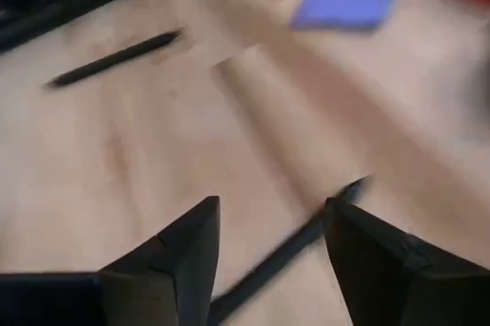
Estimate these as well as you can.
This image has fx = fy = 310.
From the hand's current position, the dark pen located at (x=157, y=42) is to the left.
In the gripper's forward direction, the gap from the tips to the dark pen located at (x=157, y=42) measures 9 in.
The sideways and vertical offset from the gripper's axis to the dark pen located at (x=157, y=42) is 4 in to the left and 2 in up.
